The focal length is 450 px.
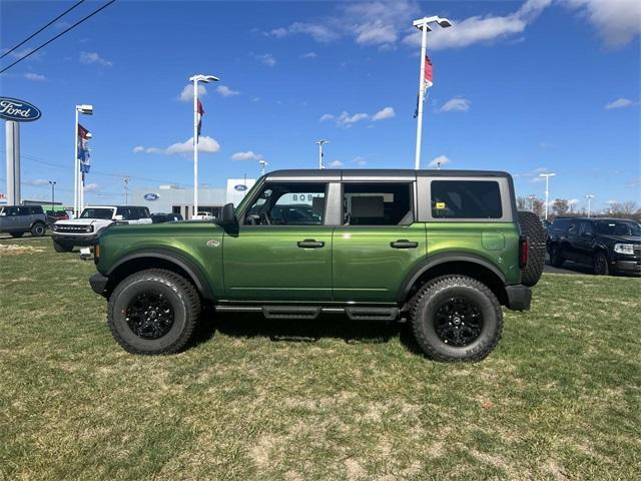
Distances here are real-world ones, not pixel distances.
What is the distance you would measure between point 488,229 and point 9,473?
13.9 ft

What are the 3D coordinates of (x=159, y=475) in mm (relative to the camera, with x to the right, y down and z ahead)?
(-951, 1390, 2674)

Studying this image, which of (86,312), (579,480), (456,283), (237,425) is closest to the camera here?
(579,480)

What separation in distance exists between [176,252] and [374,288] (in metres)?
2.07

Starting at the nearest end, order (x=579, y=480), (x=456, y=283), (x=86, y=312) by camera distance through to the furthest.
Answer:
(x=579, y=480)
(x=456, y=283)
(x=86, y=312)

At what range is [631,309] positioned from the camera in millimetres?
6793

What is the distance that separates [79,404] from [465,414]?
2.99m

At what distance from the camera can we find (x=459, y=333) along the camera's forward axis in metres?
4.52

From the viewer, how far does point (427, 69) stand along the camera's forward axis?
1487cm

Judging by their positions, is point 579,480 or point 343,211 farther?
point 343,211

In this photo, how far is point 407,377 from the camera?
4125 millimetres

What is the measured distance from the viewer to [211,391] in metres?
3.80

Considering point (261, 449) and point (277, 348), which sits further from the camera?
point (277, 348)

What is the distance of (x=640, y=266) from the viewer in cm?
1135

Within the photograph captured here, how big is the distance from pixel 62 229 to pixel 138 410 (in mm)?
14904

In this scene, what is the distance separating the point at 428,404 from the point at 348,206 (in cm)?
216

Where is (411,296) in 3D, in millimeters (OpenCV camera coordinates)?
(968, 594, 4828)

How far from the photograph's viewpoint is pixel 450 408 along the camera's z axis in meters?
3.54

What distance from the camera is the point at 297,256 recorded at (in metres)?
4.57

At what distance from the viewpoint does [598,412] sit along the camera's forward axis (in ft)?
11.4

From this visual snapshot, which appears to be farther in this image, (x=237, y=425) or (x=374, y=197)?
(x=374, y=197)

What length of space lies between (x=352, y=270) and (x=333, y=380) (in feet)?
3.60

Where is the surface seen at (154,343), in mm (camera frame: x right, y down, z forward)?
(-1709, 1059, 4660)
